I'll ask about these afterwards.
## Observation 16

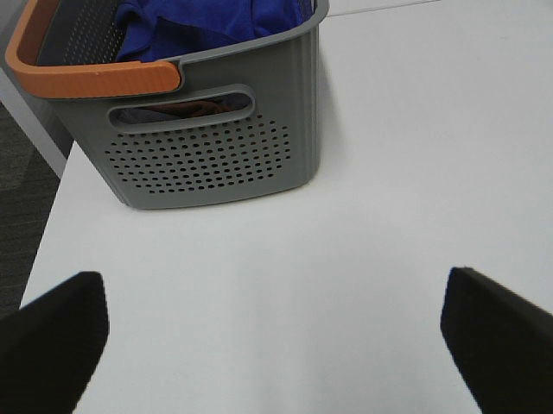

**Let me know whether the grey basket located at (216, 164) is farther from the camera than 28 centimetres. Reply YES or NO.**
YES

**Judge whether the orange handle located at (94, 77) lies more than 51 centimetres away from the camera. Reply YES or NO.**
NO

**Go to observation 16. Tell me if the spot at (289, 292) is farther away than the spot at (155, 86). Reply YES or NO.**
YES

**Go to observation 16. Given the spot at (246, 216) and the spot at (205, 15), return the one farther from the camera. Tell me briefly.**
The spot at (205, 15), it's more distant.

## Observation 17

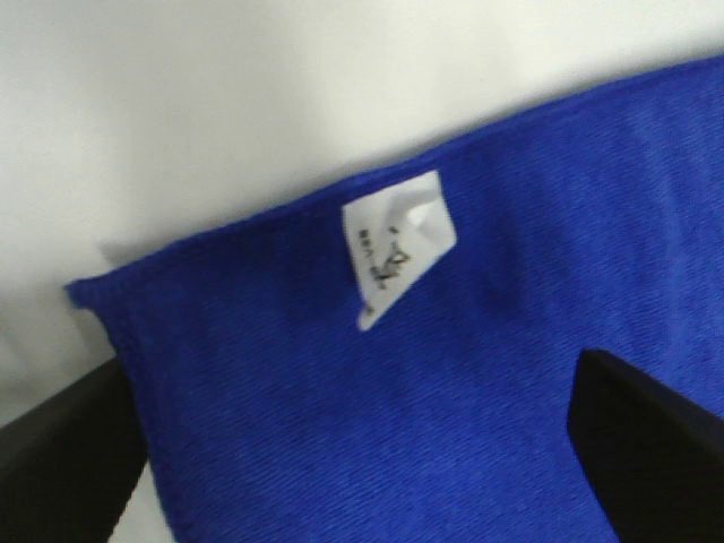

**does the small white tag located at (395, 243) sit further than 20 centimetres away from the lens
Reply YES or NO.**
NO

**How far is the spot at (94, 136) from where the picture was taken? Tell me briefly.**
It's roughly 10.9 centimetres from the lens.

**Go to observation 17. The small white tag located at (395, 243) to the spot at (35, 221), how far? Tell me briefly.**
About 7.1 centimetres.

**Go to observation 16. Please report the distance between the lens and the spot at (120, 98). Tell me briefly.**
Roughly 33.2 centimetres.

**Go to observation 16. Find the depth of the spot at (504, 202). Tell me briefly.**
It's 42.2 centimetres away.

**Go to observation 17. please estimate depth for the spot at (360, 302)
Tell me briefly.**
Its depth is about 12.9 centimetres.

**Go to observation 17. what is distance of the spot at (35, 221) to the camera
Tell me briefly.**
10.9 centimetres from the camera.

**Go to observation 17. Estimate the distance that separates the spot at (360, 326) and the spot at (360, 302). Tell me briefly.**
roughly 0.6 centimetres

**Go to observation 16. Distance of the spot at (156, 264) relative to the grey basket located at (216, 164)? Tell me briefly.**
That's roughly 11.7 centimetres.

